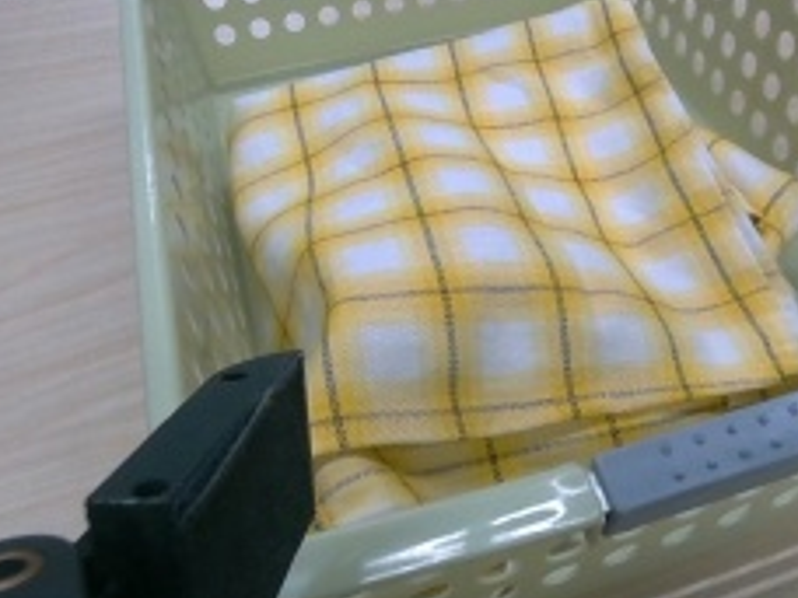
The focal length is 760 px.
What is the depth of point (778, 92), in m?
0.27
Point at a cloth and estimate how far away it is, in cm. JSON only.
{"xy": [512, 236], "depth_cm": 20.2}
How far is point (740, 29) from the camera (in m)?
0.28
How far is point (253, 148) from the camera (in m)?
0.25
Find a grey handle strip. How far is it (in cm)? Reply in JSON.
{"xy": [701, 463], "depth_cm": 12.2}
